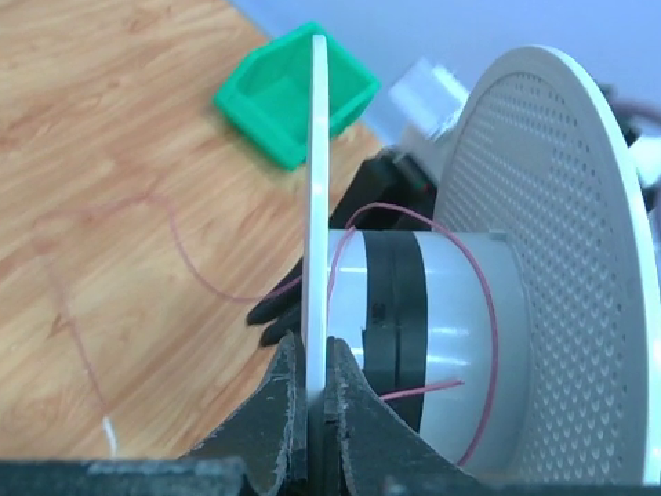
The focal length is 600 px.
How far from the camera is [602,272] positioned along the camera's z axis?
0.13 metres

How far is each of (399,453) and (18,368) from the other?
436mm

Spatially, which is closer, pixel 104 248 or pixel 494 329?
pixel 494 329

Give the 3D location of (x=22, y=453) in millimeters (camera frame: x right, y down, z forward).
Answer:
(-216, 144, 405)

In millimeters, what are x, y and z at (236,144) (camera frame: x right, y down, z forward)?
(-108, -118, 687)

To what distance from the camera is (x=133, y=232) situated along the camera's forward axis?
0.55 metres

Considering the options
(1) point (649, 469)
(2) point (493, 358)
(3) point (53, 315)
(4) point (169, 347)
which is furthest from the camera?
(4) point (169, 347)

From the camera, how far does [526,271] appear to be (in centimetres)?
16.6

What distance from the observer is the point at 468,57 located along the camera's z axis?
0.81 meters

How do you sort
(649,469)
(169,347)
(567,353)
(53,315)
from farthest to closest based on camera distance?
(169,347)
(53,315)
(567,353)
(649,469)

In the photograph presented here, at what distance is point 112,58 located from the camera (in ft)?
2.17

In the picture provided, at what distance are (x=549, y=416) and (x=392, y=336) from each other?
0.04 m

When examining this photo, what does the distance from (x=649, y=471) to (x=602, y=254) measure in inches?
1.76

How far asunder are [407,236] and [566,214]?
5.0cm

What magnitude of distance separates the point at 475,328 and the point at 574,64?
72 millimetres

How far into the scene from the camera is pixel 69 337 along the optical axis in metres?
0.47

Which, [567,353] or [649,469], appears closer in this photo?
[649,469]

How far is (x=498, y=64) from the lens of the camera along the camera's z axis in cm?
19.1

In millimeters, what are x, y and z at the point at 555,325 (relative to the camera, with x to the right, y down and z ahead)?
(55, 19, 147)

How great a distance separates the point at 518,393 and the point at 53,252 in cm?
44.5

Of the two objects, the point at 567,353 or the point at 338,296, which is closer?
the point at 567,353

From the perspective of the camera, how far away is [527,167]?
0.17 meters

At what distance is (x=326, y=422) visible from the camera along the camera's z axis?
9.2cm
